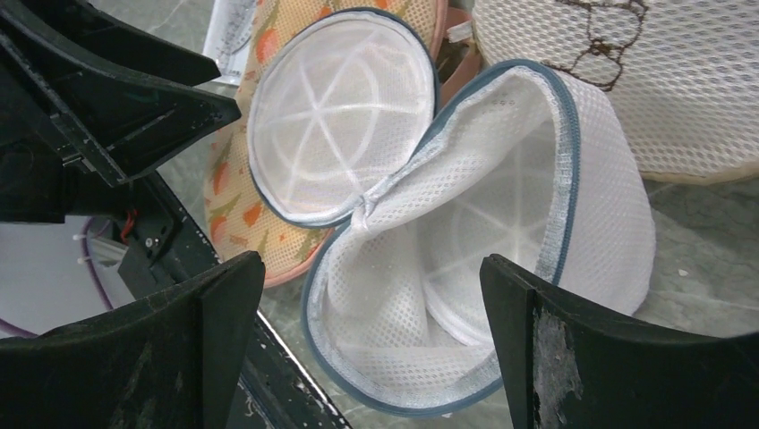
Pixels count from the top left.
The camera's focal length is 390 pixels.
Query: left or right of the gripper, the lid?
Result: Left.
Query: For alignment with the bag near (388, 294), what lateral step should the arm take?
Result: Right by 7 millimeters.
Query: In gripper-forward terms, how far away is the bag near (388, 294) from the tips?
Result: 38 millimeters.
